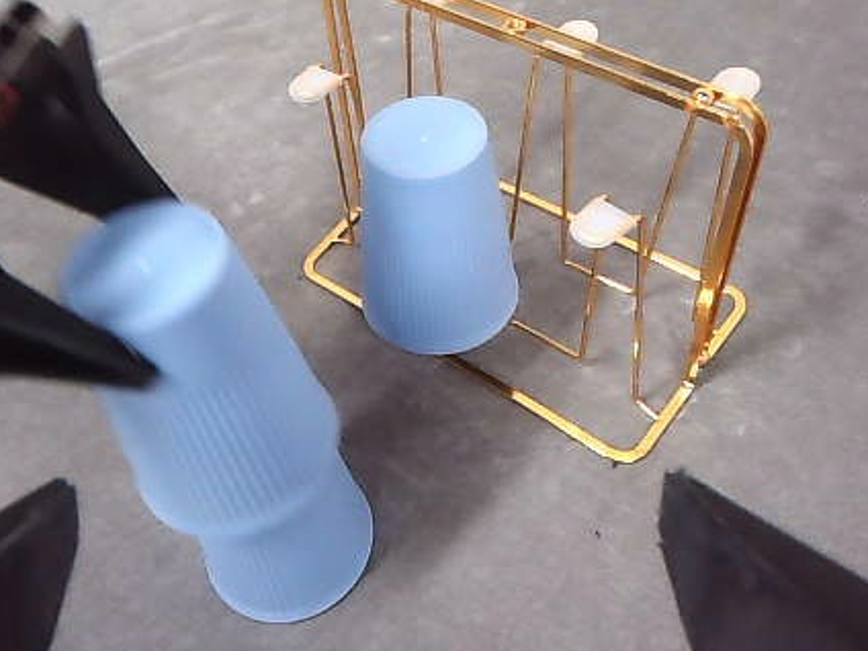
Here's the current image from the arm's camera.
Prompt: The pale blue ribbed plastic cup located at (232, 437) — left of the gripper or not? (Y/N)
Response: Y

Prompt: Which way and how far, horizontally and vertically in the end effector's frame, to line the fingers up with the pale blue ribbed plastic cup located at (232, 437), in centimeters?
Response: left 4.9, down 9.6

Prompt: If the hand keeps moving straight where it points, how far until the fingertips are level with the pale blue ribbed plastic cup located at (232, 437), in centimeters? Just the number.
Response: 18.1

